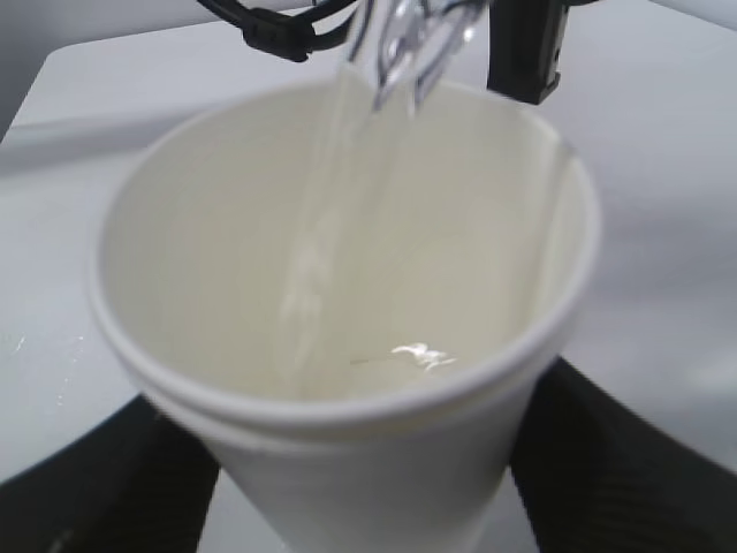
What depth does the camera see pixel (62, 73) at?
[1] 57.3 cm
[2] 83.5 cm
[1] 57.3 cm
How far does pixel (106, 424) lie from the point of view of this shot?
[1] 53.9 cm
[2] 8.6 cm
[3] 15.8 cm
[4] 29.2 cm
[2] 8.6 cm
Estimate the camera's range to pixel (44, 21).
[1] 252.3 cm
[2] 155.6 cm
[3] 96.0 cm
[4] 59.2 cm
[4] 59.2 cm
